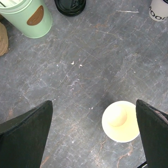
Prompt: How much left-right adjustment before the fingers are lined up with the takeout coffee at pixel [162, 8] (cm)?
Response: Maybe 17.7 cm right.

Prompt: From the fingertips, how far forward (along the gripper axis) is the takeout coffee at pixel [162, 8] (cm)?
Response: That'd be 31.5 cm.

